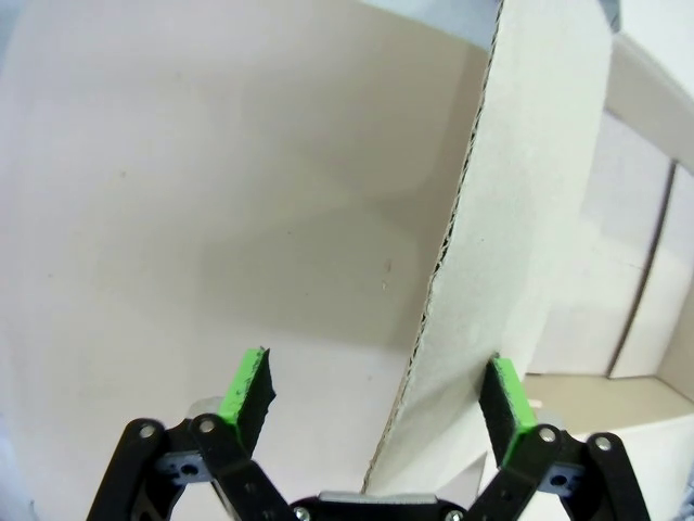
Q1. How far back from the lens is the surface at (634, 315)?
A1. Close to 13.2 in.

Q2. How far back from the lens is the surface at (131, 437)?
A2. Close to 3.4 in.

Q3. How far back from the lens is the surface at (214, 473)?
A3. Close to 3.0 in.

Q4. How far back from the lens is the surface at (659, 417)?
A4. Close to 10.7 in.

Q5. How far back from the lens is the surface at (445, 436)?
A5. Close to 5.7 in.

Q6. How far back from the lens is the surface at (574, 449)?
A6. Close to 3.5 in.

